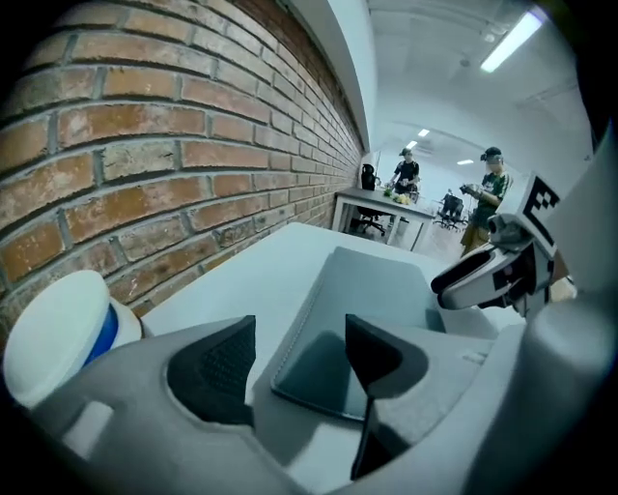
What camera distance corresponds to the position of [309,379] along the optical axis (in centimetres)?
8.2

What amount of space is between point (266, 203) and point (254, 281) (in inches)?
11.91

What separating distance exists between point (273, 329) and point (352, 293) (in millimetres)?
97

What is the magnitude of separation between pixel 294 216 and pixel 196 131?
463mm

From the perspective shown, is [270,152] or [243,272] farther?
[270,152]

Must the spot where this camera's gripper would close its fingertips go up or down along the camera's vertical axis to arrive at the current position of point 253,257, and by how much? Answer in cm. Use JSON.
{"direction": "up", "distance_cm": 3.3}

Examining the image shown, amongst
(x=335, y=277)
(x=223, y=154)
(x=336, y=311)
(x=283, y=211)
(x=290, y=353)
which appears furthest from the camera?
(x=283, y=211)

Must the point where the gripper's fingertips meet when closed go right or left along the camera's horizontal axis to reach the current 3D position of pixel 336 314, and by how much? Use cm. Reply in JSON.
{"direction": "right", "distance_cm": 2.5}

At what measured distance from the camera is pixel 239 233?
355mm

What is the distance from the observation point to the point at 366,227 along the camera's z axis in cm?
268.5

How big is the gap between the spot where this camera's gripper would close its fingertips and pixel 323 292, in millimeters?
53

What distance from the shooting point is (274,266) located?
0.205 m

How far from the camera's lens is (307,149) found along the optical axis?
545 millimetres

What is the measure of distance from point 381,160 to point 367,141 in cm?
193.5

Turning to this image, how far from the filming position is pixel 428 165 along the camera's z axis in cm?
280.3

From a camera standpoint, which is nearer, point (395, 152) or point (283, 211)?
point (283, 211)

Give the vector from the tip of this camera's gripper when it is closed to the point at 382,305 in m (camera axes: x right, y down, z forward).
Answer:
(0.082, 0.016, 0.040)

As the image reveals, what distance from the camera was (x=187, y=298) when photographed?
0.437 feet

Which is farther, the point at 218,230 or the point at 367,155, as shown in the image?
the point at 367,155

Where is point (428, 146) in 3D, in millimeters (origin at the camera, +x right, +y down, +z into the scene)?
(3022, -2414, 2538)

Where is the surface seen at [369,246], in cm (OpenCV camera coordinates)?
(13.5, 0.3, 29.2)

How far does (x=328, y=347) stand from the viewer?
4.60 inches

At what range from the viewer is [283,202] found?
502 millimetres

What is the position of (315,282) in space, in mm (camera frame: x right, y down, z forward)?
(13, 48, 182)

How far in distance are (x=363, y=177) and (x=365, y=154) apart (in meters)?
0.530

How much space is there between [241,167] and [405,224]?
10.709 feet

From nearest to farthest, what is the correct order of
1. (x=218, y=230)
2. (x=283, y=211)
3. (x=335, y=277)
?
(x=335, y=277) → (x=218, y=230) → (x=283, y=211)
